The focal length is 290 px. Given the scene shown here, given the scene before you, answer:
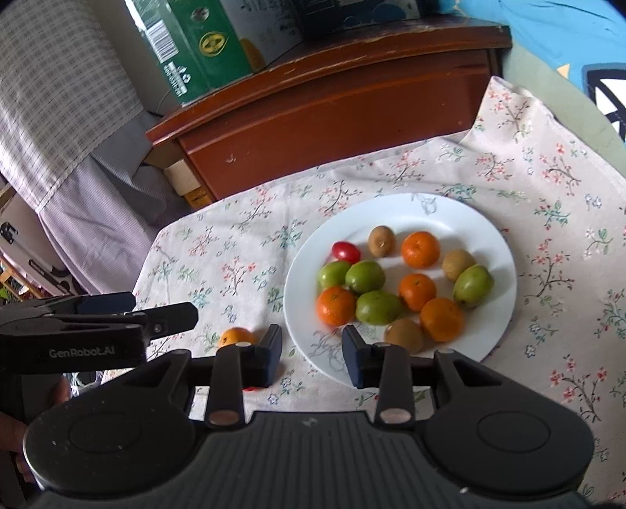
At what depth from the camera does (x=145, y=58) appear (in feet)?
1.729

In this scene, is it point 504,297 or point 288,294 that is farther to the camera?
point 288,294

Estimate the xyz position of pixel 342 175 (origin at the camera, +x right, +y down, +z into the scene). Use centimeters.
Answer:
(4.3, -11.1, 35.8)

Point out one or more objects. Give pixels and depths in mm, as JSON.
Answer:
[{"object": "white plate", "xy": [461, 219], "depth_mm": 248}]

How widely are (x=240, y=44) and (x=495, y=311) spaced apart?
354 mm

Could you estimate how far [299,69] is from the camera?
10.53 inches

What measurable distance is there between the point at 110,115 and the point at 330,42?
46.4 centimetres

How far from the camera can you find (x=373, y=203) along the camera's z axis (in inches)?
11.87

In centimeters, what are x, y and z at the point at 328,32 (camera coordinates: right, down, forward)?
(3.6, -43.7, 42.5)

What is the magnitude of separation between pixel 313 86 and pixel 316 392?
31.7 centimetres

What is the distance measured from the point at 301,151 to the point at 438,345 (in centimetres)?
29.4

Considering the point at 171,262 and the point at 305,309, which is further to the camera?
the point at 171,262

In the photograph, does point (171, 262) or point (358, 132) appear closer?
point (358, 132)

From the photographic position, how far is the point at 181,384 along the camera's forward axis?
0.230 ft

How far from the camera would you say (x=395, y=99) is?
30.2 cm

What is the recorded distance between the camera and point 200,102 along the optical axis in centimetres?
29.7

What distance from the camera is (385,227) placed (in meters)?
0.253

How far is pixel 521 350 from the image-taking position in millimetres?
164
